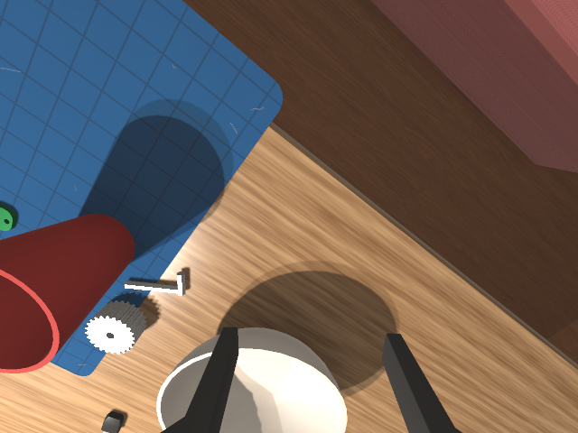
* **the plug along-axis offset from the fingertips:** 10.1 centimetres.
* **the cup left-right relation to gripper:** Left.
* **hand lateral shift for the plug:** Left by 19.5 centimetres.
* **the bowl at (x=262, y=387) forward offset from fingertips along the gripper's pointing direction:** 10.2 centimetres.
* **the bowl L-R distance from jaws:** Left by 3.7 centimetres.
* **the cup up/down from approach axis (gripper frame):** Up by 1.1 centimetres.
